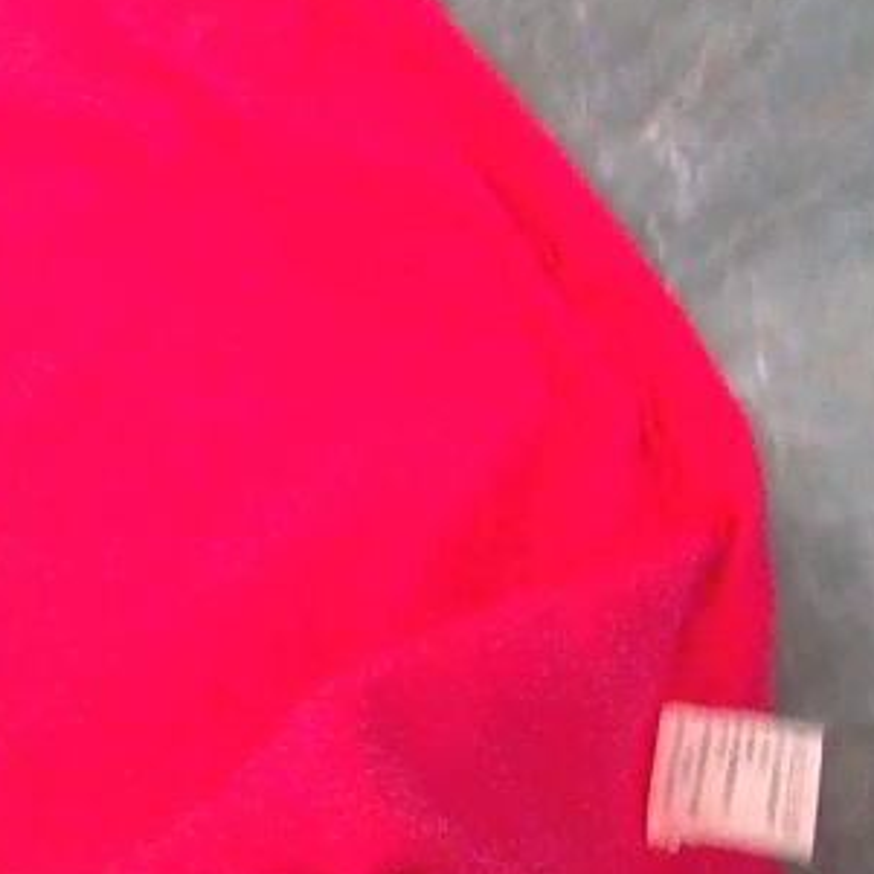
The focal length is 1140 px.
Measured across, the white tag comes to 41 mm.
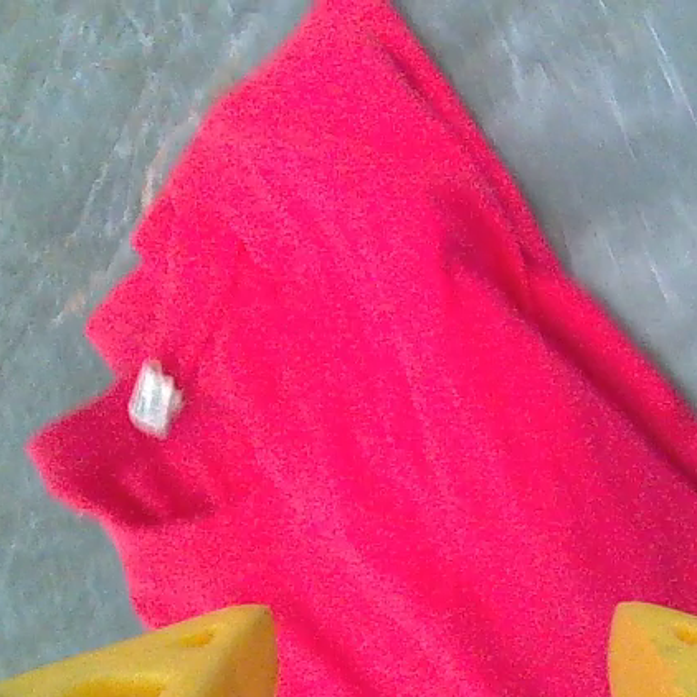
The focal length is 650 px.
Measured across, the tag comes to 19 mm.
